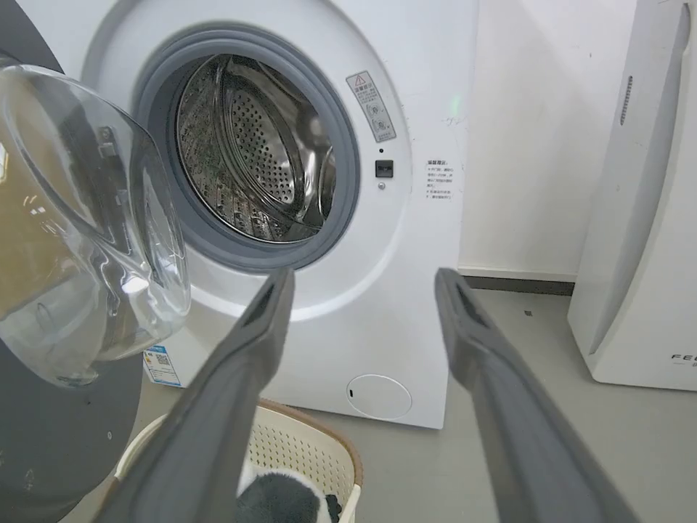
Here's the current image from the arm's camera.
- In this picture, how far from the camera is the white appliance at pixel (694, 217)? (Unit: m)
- 0.482 m.
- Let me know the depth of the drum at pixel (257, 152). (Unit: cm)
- Depth: 87.3 cm.
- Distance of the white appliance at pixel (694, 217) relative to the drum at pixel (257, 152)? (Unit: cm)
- roughly 84.2 cm
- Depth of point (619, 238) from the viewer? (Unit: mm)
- 588 mm from the camera.
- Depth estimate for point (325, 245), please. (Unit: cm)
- Roughly 50.8 cm from the viewpoint.
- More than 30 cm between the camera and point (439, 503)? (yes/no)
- Yes
